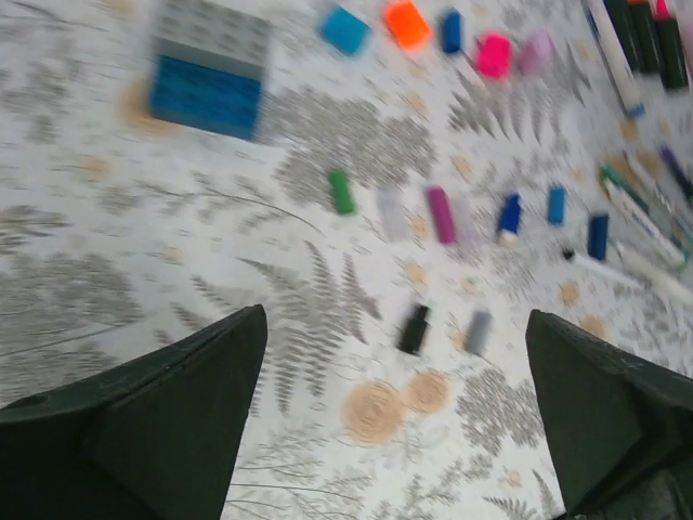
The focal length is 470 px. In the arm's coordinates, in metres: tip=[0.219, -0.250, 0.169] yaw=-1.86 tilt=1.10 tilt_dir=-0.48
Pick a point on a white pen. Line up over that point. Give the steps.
White pen: pixel (601, 26)
Going straight down, the gripper lands at: (312, 339)
Gap right in the image ≈ 0.248 m
Gap up in the image ≈ 0.281 m
Image right, in the arm's axes = (cos(yaw), sin(yaw)) = (cos(-1.86), sin(-1.86)) = (-0.285, -0.958)
Image up, in the arm's axes = (-sin(yaw), cos(yaw)) = (0.958, -0.285)
Move = gap right × image right + gap up × image up = 0.248 × (-0.285, -0.958) + 0.281 × (0.958, -0.285) = (0.199, -0.318) m
New position = tip + move = (0.219, -0.250) + (0.199, -0.318) = (0.418, -0.568) m
Distance to move = √(0.199² + (-0.318)²) = 0.375 m
Lined up before the move (within 0.02 m)? 0.375 ≥ 0.02, so no
